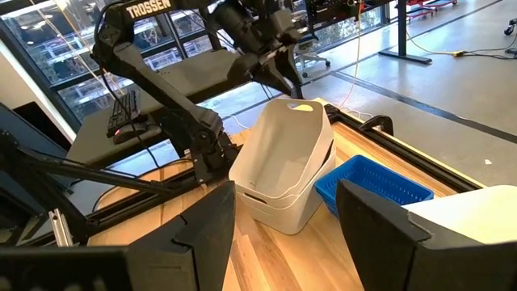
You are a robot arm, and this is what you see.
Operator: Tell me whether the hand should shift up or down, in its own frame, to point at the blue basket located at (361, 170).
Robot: down
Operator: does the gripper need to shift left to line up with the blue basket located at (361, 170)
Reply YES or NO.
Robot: NO
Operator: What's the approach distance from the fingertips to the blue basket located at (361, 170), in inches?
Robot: approx. 14.6 inches
